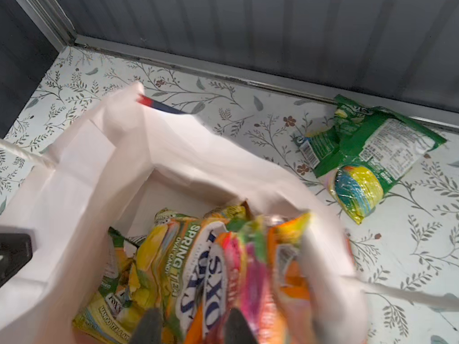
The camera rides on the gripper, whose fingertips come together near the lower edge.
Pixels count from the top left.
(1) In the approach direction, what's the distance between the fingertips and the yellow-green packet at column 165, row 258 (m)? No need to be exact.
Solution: 0.17 m
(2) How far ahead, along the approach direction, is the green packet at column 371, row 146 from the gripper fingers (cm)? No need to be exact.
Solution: 27 cm
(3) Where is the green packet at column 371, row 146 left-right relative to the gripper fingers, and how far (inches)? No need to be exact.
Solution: 8 in right
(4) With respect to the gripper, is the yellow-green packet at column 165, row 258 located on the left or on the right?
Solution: Left
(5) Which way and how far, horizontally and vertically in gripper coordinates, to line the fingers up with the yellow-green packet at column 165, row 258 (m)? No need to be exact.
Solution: 0.03 m left / 0.14 m down
